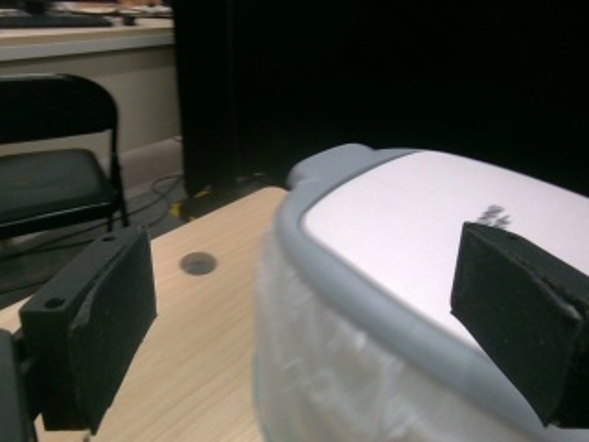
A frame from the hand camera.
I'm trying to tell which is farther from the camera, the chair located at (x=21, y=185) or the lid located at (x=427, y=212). the chair
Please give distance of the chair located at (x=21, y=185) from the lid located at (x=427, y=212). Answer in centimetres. about 120 cm
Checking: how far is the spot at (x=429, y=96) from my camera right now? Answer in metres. about 1.26 m
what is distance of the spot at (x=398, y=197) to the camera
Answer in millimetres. about 223 mm
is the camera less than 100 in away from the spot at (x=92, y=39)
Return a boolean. true
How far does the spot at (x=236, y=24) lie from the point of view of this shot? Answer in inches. about 56 in
